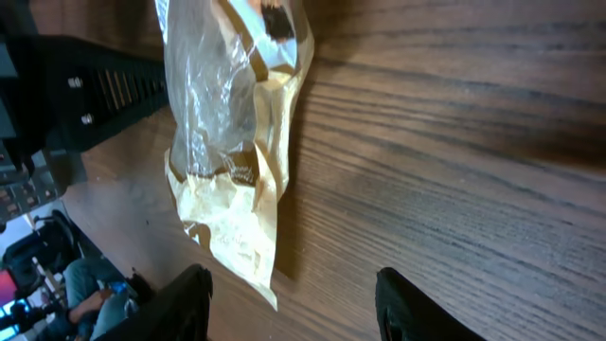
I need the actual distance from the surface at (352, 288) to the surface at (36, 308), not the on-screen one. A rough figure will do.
97 inches

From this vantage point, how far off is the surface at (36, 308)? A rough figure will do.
73 inches

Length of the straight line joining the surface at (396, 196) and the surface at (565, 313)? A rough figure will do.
3 inches

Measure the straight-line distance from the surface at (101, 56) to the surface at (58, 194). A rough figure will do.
16 inches

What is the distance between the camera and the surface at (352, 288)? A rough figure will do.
7 inches

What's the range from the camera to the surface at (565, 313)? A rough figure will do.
4 inches

